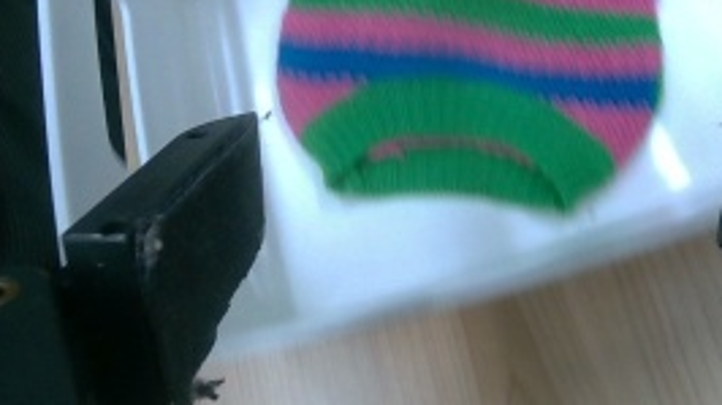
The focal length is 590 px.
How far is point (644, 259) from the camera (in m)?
0.219
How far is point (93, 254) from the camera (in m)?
0.062
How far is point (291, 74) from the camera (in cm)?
24.6
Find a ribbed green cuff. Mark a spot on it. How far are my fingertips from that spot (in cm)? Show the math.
Where the fingertips would meet: at (480, 156), depth ≈ 11.2 cm
Ribbed green cuff: at (479, 115), depth ≈ 23.6 cm
Ahead = object depth − fingertip depth = 23.6 − 11.2 = 12.4 cm
Right of the fingertips ≈ 0.9 cm
Down from the fingertips ≈ -0.9 cm
Distance = √(ahead² + right² + down²) = √(12.4² + 0.9² + (-0.9)²) = 12.5 cm
